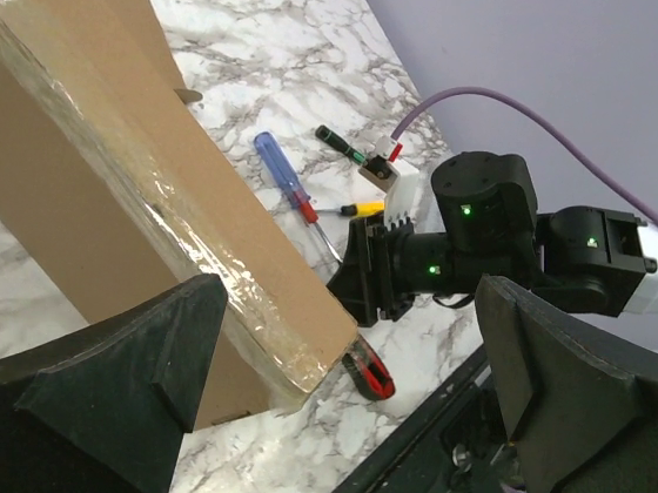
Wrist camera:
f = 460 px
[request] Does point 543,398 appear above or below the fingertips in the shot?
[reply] below
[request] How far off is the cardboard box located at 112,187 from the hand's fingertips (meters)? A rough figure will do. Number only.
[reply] 0.16
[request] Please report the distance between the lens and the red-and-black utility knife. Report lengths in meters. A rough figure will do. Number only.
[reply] 0.49
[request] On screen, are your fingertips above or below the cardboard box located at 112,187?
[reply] below
